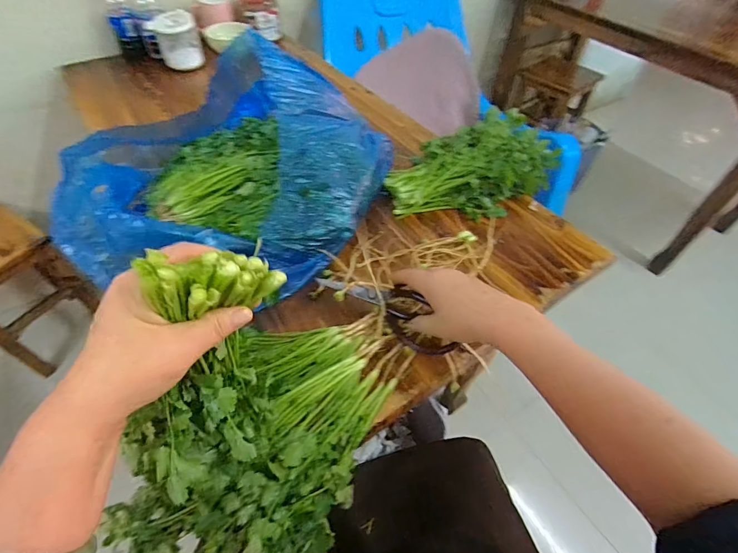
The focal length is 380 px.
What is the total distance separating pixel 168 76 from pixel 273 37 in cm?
29.9

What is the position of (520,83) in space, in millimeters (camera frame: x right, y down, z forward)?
(706, -901, 1788)

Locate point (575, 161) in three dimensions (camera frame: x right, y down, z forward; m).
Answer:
(0.560, -0.311, 1.037)

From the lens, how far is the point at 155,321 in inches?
9.17

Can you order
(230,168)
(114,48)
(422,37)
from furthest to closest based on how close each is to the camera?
(422,37) → (114,48) → (230,168)

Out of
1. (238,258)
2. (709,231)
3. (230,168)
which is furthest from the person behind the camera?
(709,231)

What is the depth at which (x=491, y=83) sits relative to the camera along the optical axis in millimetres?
1826

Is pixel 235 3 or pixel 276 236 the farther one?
pixel 235 3

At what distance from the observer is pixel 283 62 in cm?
62.4

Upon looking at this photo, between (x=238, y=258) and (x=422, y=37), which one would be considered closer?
(x=238, y=258)

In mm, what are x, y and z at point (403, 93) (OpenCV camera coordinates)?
(122, -645, 1346)

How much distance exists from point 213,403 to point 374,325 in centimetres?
22.3

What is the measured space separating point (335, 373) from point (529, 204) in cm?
43.0

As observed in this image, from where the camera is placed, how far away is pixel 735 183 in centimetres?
126.0

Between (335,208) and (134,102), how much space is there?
657 mm

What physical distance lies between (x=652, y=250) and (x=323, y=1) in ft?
5.353

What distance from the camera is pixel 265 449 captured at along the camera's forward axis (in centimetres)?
34.4

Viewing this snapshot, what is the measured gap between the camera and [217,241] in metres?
0.490

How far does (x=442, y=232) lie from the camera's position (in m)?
0.595

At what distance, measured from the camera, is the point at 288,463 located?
1.168ft

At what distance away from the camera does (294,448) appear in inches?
14.30

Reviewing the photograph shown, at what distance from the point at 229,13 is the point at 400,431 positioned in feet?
4.006

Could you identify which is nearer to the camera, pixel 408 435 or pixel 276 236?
pixel 276 236
